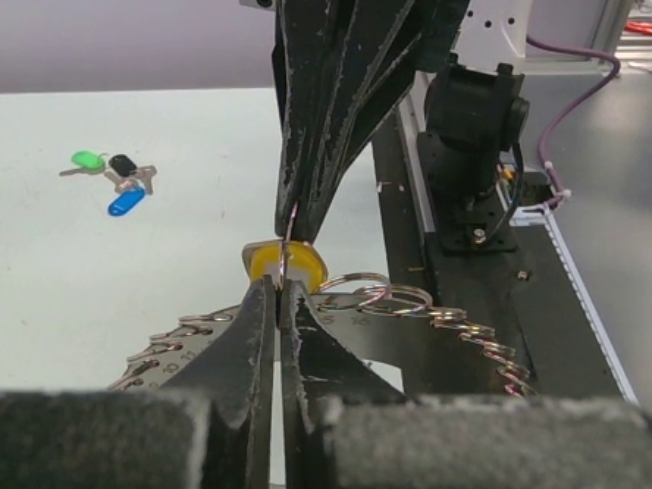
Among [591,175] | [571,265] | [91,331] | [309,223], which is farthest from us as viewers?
[591,175]

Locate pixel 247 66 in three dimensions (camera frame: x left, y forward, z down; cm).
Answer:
(11.9, 84.6, -26.7)

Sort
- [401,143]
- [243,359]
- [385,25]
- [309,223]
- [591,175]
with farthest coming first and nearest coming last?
[401,143], [591,175], [309,223], [385,25], [243,359]

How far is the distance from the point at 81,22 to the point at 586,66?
0.72 m

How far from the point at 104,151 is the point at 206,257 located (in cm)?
23.9

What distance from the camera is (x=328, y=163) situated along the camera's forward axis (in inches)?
6.42

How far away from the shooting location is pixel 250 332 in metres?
0.10

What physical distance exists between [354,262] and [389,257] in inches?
1.47

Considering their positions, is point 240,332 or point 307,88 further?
point 307,88

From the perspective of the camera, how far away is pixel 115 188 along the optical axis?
2.061 feet

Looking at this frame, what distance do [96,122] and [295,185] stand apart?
65.5 cm

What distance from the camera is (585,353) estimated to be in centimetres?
47.1

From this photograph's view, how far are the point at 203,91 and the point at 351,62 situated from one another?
0.68 m

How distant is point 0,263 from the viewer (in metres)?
0.54

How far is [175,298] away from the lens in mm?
513

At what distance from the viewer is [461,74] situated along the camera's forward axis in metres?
0.50

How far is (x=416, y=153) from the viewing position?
0.66 m

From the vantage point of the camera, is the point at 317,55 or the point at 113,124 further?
the point at 113,124

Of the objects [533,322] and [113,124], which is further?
[113,124]

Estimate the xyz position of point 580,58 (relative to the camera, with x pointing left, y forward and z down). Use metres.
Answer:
(-0.360, 0.827, -0.265)

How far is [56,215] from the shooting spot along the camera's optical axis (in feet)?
1.96

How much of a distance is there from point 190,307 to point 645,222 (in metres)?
0.45

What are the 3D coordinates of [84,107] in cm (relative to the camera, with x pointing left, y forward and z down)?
(33.3, 76.0, -18.8)
